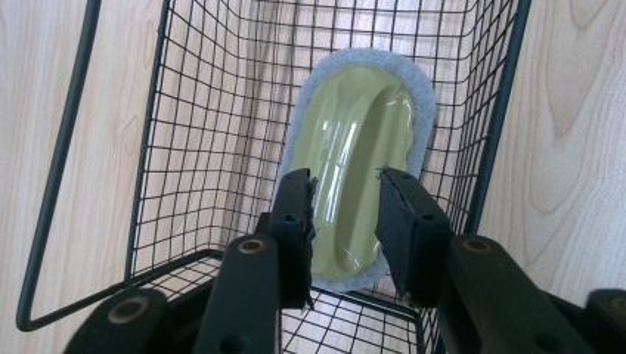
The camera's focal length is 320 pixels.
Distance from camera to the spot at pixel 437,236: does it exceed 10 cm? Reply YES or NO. NO
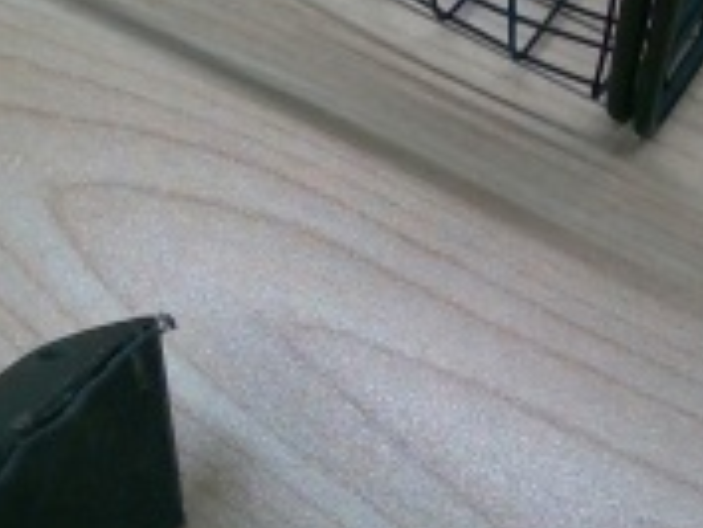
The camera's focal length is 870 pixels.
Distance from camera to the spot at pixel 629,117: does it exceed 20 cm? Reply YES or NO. NO
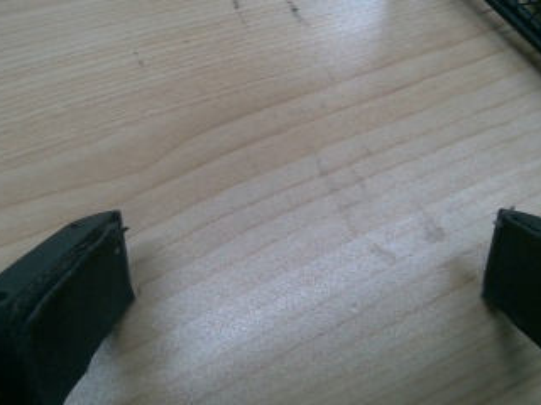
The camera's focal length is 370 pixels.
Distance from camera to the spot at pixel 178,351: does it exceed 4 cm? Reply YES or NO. YES
